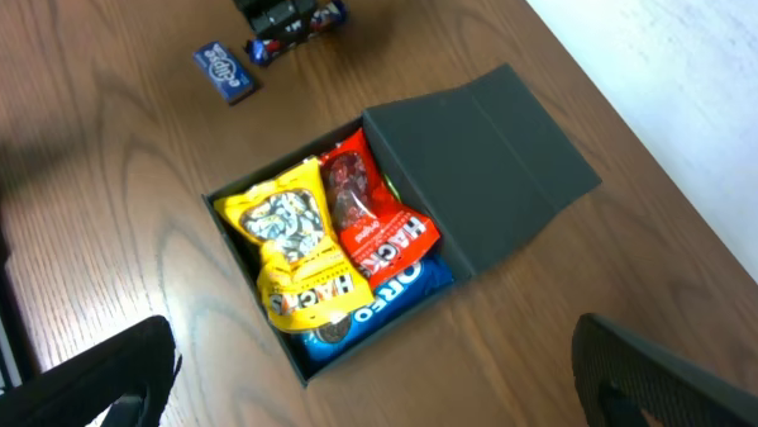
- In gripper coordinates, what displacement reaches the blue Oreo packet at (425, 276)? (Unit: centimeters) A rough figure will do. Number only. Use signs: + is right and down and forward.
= [6, 18, 28]
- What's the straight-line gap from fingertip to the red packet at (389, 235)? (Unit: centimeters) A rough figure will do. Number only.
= 31
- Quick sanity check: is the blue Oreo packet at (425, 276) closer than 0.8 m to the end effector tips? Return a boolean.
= true
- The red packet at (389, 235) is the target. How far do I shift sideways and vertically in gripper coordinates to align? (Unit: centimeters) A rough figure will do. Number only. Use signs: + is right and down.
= [2, 13]
